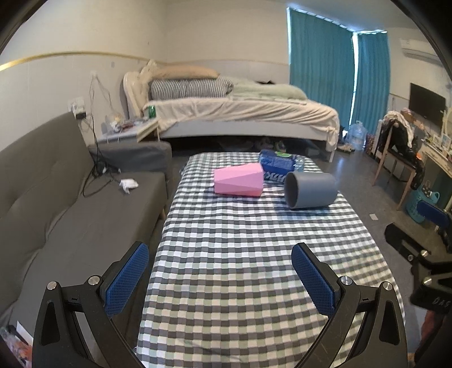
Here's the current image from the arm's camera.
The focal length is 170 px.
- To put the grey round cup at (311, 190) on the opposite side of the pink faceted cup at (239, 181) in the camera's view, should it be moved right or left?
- Left.
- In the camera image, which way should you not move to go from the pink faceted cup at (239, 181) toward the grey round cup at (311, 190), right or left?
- Left.
